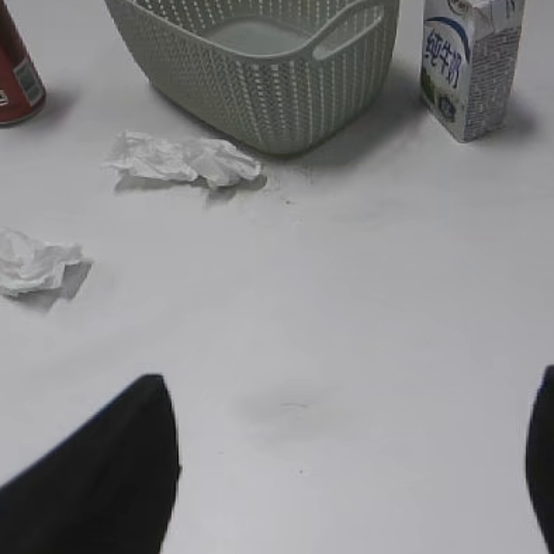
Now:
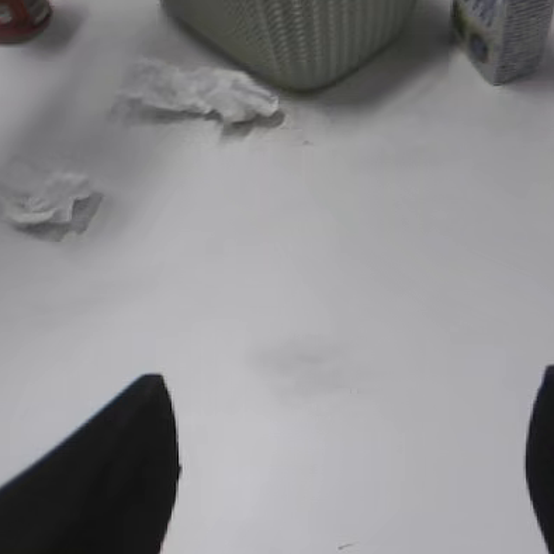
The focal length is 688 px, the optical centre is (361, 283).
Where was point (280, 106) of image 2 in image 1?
[262, 170]
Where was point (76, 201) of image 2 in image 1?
[66, 267]
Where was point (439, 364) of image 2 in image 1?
[424, 405]
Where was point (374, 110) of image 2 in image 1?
[352, 170]
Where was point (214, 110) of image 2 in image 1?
[200, 176]
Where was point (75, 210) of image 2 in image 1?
[65, 276]
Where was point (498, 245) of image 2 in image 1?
[476, 288]
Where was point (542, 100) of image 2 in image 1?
[510, 154]
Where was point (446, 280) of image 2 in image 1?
[427, 324]
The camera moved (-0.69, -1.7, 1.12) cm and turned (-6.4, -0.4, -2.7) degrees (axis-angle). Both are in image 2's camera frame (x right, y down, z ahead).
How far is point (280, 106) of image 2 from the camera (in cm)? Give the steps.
In image 1: (262, 170)
Lens distortion: small
Without the rotation = (262, 170) rotated by (6.4, 0.4, 2.7) degrees = (272, 85)
Shift in y = 85 - 106 = -21 px
Pixels from centre = 85 - 283 = -198 px
Depth = (focal length × move down - pixels from centre × move ahead) / shift = (688 × (-1.7) - (-198) × 1.12) / (-21) = (-1169.6 - (-221.76)) / (-21) = -947.84 / (-21) = 45.1 cm
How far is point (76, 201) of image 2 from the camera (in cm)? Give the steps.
In image 1: (66, 267)
Lens distortion: small
Without the rotation = (66, 267) rotated by (6.4, 0.4, 2.7) degrees = (72, 176)
Shift in y = 176 - 201 = -25 px
Pixels from centre = 176 - 283 = -107 px
Depth = (focal length × move down - pixels from centre × move ahead) / shift = (688 × (-1.7) - (-107) × 1.12) / (-25) = (-1169.6 - (-119.84)) / (-25) = -1049.76 / (-25) = 42.0 cm
